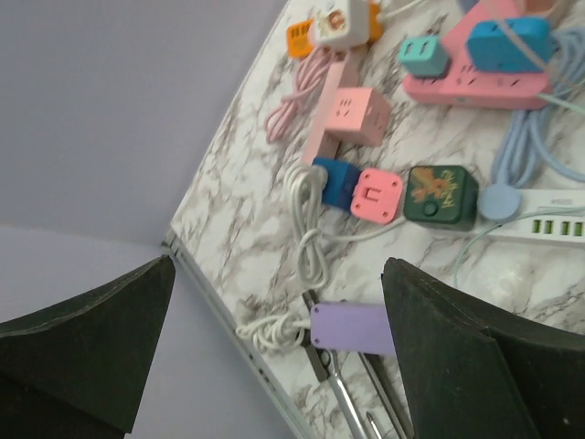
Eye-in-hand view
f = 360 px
Would turning the camera to the right make the plug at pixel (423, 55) drift toward the edge of the frame? no
If the hand sits mid-frame, which side of it, right or left, has less room to spare because of the plug? right
